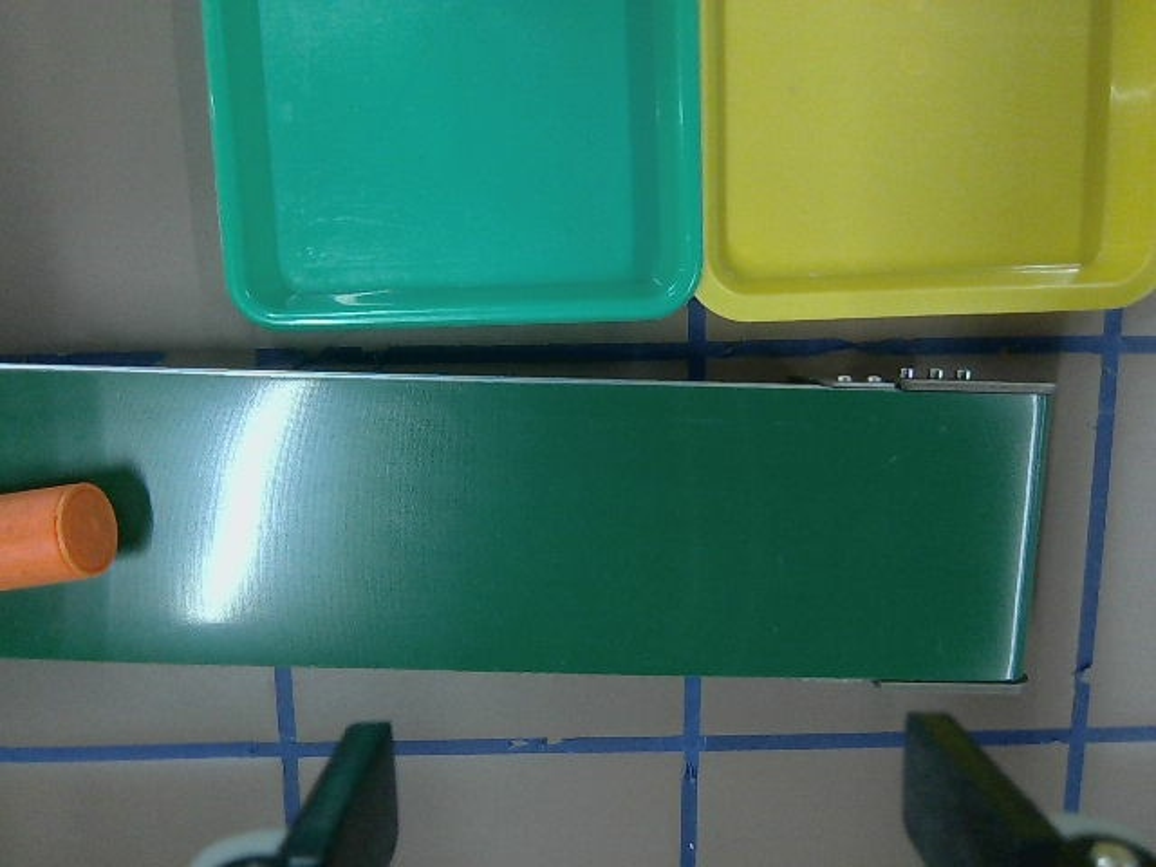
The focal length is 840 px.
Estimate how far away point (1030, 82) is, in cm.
45.2
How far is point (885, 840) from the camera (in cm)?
52.3
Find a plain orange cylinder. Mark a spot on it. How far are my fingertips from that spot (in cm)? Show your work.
Where the fingertips would meet: pixel (643, 736), depth ≈ 16.0 cm
Plain orange cylinder: pixel (58, 531), depth ≈ 38.6 cm
Ahead = object depth − fingertip depth = 38.6 − 16.0 = 22.6 cm
Right of the fingertips ≈ -25.3 cm
Down from the fingertips ≈ -1.2 cm
Total distance = √(ahead² + right² + down²) = √(22.6² + (-25.3)² + (-1.2)²) = 33.9 cm
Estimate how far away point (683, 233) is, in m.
0.434
